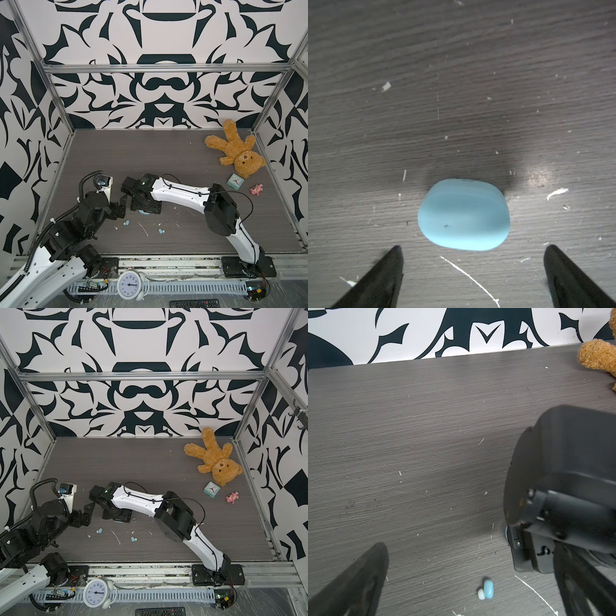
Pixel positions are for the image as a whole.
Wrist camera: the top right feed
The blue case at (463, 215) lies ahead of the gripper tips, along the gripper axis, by 0.015 meters.
